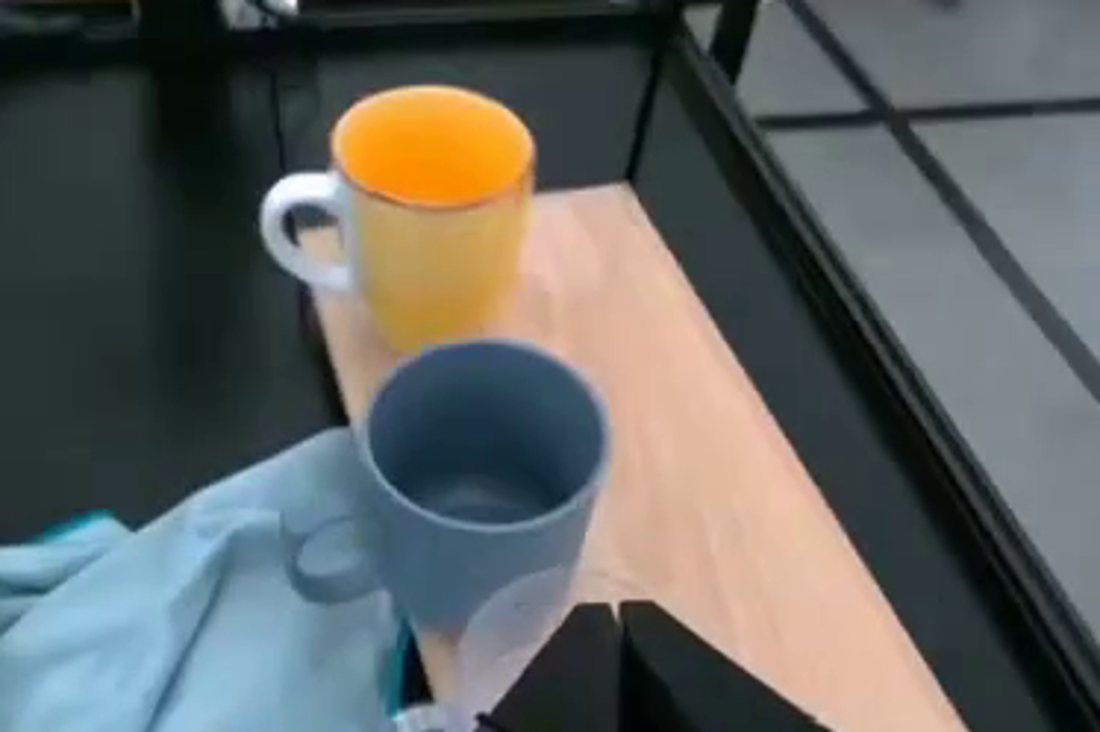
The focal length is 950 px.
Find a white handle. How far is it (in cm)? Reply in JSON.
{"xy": [310, 189], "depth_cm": 40.0}
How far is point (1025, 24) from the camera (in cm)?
268.3
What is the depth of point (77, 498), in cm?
44.8
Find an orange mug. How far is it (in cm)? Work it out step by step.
Location: (419, 248)
Edges: (353, 293), (493, 100)
Size in pixels = √((493 - 353)² + (293 - 100)²) = 238 px
Actual size ≈ 10.4 cm
Depth = focal length × actual size / size in pixels = 950 × 10.4 / 238 = 41.5 cm
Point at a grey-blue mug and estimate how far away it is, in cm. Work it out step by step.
Location: (477, 439)
Edges: (399, 604), (549, 354)
Size in pixels = √((549 - 399)² + (604 - 354)²) = 292 px
Actual size ≈ 10.9 cm
Depth = focal length × actual size / size in pixels = 950 × 10.9 / 292 = 35.5 cm
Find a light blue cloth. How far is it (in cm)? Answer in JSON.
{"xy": [119, 659], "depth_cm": 37.2}
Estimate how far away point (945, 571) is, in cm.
47.5
